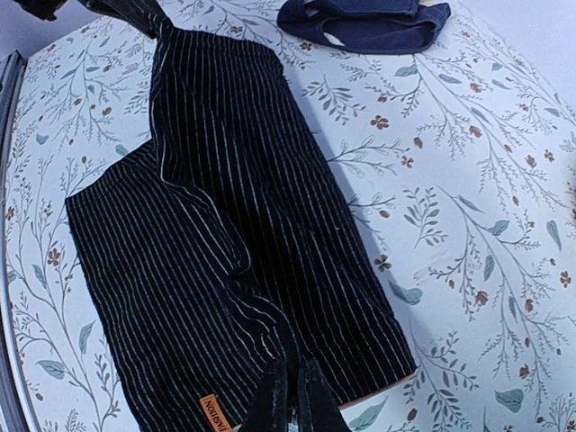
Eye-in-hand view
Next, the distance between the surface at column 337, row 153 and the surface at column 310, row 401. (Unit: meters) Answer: approx. 0.207m
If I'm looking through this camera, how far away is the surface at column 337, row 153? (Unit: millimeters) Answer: approx. 247mm
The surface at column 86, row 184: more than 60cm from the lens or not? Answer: no
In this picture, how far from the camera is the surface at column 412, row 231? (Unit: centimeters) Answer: approx. 22.0cm
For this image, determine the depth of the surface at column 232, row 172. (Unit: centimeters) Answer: approx. 19.0cm
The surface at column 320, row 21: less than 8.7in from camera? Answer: no
